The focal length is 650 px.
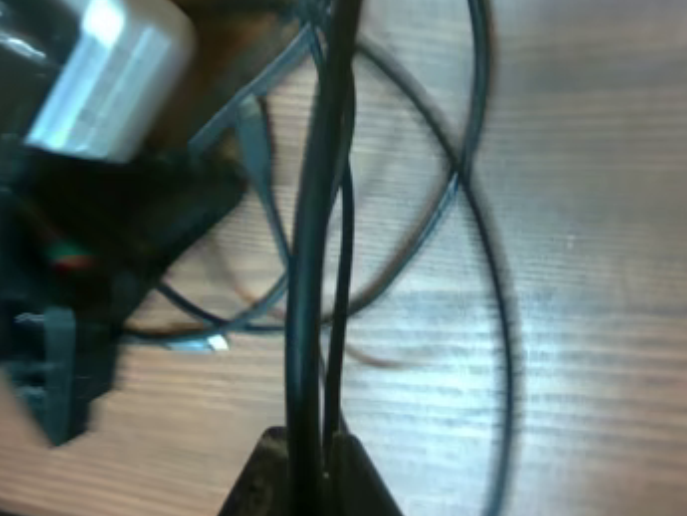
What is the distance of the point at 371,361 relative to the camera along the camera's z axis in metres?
0.281

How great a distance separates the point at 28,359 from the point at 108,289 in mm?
32

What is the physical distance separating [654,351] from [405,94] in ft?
0.436

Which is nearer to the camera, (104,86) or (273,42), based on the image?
(104,86)

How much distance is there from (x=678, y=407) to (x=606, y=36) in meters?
0.144

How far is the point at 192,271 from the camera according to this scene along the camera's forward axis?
0.285 meters

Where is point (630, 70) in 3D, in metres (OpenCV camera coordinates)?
(0.090, -0.059, 0.203)

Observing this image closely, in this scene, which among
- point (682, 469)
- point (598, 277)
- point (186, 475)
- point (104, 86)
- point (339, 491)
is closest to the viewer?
point (339, 491)

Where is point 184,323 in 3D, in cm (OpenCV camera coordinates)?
(-7.4, 3.0, 30.0)

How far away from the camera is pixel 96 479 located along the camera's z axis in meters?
0.372

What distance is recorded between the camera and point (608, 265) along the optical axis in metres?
0.234

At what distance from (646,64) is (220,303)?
0.191m

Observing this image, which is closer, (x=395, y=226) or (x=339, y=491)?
(x=339, y=491)

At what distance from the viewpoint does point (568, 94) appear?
211mm

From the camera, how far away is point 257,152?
0.249 metres

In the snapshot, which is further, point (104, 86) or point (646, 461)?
point (646, 461)

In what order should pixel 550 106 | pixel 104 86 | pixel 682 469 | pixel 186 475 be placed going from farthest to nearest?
pixel 186 475
pixel 682 469
pixel 550 106
pixel 104 86

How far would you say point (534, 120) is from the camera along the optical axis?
0.714 feet

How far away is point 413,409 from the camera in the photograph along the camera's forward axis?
0.287 m

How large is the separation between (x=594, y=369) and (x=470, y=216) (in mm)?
79

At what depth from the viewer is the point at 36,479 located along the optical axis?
0.388 m

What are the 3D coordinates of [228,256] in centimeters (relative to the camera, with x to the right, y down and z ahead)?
(-5.0, -0.1, 27.6)
